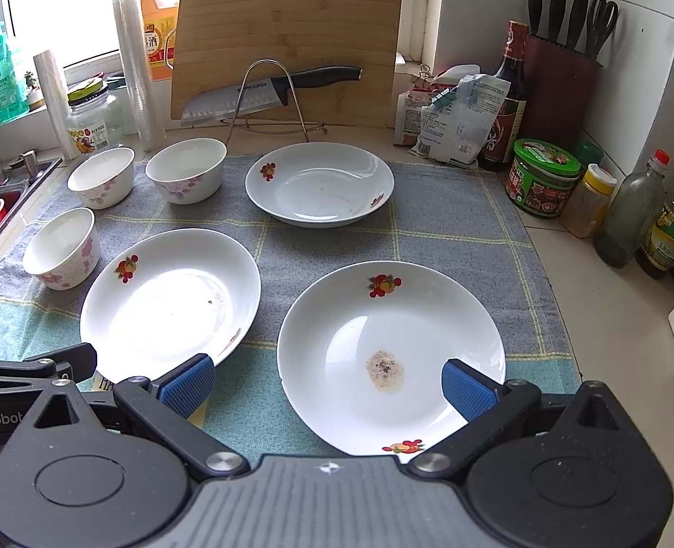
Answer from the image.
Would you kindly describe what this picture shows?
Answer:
A black gripper with blue pads reaches over a cloth-covered kitchen counter set with white plates and small bowls, with a large knife, a wooden board, bottles and jars behind them.
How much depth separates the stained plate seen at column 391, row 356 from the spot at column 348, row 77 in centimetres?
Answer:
14.6cm
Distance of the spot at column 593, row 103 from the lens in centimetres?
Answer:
37.8cm
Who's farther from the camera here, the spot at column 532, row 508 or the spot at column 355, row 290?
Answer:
The spot at column 355, row 290
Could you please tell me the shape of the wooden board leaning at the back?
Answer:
The wooden board looks rectangular.
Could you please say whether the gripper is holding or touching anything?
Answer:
The jaws are open and not visibly gripping anything, though the right one overlaps a plate's edge in view, so I can't tell whether it is touching it.
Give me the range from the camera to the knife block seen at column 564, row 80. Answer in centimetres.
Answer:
36.7cm
